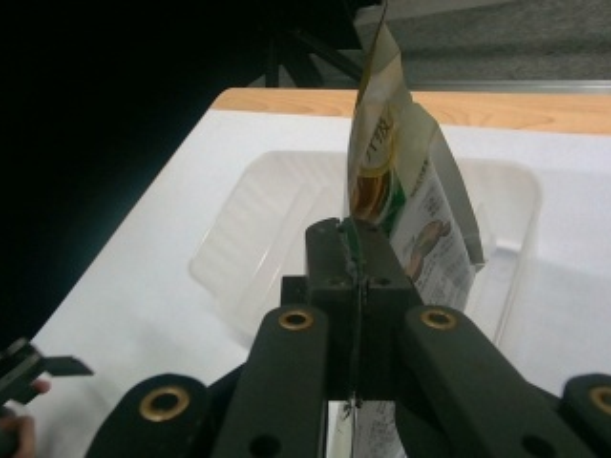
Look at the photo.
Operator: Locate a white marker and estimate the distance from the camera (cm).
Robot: I can't see the white marker here.
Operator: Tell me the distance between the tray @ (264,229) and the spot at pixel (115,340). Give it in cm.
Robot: The actual distance between the tray @ (264,229) and the spot at pixel (115,340) is close to 23.8 cm.
